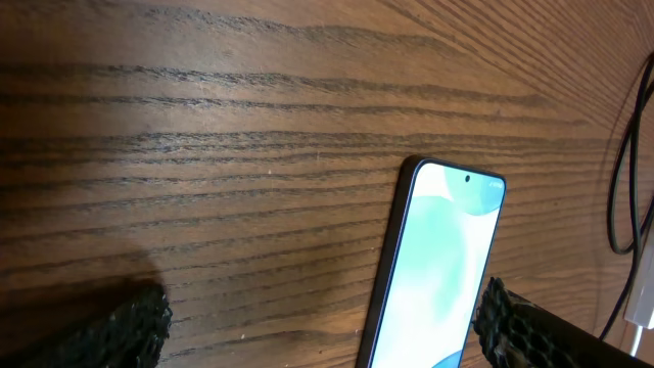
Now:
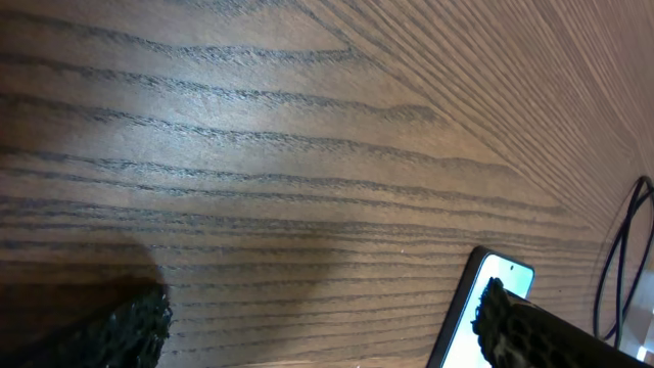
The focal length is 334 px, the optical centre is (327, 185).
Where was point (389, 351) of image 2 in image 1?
[294, 309]
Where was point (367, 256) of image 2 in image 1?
[201, 183]
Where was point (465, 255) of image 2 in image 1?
[391, 169]
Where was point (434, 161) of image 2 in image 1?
[292, 30]
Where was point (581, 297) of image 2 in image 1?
[588, 208]
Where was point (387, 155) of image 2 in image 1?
[188, 22]
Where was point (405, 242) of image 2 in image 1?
[272, 159]
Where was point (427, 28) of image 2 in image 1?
out of view
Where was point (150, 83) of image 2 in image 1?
out of view
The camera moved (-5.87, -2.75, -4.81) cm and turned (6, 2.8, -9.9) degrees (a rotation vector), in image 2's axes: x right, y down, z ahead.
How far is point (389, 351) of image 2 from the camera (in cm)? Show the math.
Same point in image 1: (294, 309)
Lens distortion: small
Corrected for the turn = (294, 309) rotated by (-6, -2.8, 9.9) degrees = (250, 342)
Parallax in x = 250 − 389 = -139 px
Pixels from centre = 250 − 327 = -77 px
Depth = (focal length × move right − pixels from centre × move ahead) ÷ parallax = (334 × (-5.87) − (-77) × (-4.81)) ÷ (-139) = (-1960.58 − 370.37) ÷ (-139) = -2330.95 ÷ (-139) = 16.8 cm
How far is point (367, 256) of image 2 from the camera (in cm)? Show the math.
Same point in image 1: (201, 183)
Lens distortion: small
Corrected for the turn = (201, 183) rotated by (-6, -2.8, 9.9) degrees = (181, 195)
Parallax in x = 181 − 367 = -186 px
Pixels from centre = 181 − 327 = -146 px
Depth = (focal length × move right − pixels from centre × move ahead) ÷ parallax = (334 × (-5.87) − (-146) × (-4.81)) ÷ (-186) = (-1960.58 − 702.26) ÷ (-186) = -2662.84 ÷ (-186) = 14.3 cm
